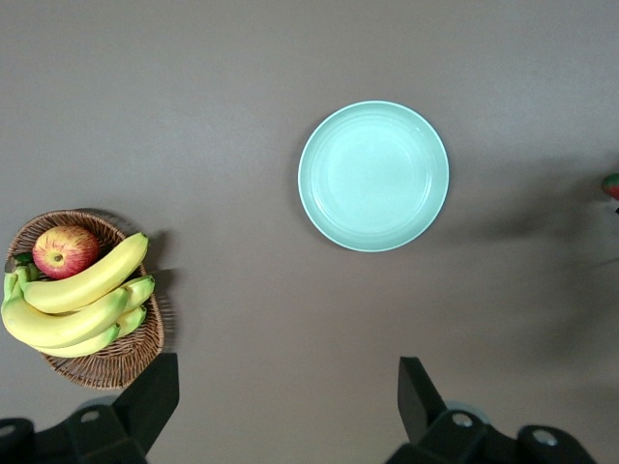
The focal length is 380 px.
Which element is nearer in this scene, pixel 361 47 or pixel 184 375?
pixel 361 47

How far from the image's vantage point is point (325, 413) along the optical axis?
1.976 ft

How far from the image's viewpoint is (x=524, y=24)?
0.47m

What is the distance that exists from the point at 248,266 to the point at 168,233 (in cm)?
12.6

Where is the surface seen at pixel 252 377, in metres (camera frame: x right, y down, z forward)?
(-0.095, 0.225, 0.594)

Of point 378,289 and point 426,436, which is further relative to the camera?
point 378,289

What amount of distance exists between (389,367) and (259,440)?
0.819 feet

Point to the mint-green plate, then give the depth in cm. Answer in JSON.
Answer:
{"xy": [374, 176], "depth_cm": 51.3}

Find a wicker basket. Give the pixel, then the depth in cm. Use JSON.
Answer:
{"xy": [115, 356], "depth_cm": 58.2}

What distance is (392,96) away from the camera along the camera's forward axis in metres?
0.50

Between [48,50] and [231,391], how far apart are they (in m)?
0.56

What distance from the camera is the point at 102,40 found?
496mm

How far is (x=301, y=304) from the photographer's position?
0.56 meters

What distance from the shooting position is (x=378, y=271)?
0.55m

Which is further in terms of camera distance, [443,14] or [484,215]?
[484,215]

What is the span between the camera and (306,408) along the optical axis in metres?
0.60

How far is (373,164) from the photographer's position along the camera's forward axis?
0.51 metres

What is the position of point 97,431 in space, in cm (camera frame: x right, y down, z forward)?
(-5.7, 5.2, 9.9)

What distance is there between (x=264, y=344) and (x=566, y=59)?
0.57 metres
